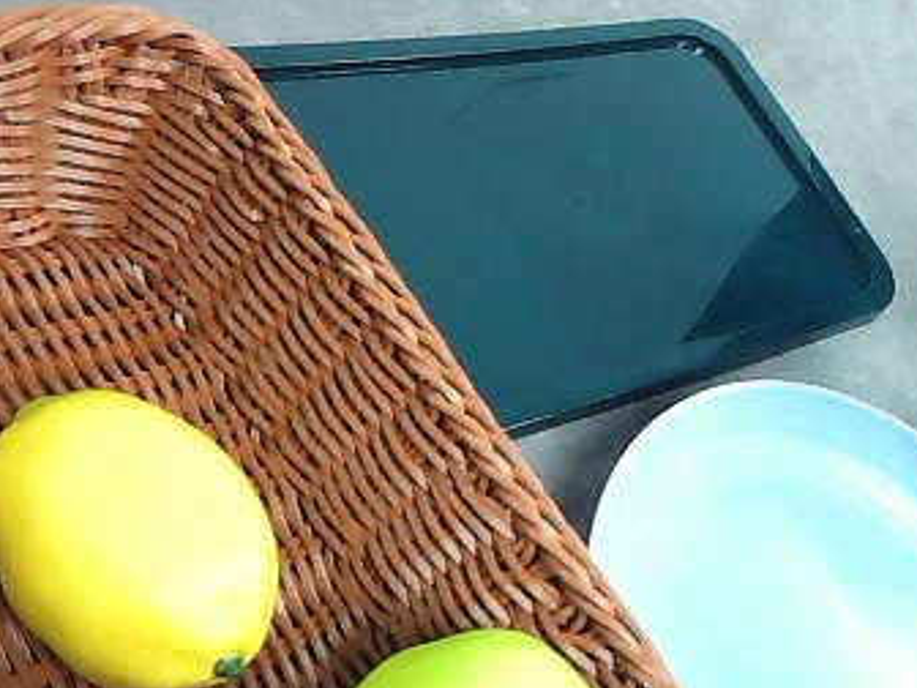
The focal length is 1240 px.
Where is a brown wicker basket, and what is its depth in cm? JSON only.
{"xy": [377, 364], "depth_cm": 33.0}
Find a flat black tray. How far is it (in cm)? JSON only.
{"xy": [566, 200], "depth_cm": 47.1}
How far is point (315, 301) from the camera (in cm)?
33.8
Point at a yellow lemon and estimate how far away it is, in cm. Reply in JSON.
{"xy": [124, 539], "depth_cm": 26.9}
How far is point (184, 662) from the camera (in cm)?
27.0
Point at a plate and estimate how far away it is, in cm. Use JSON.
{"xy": [839, 634], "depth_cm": 42.6}
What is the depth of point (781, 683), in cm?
40.5
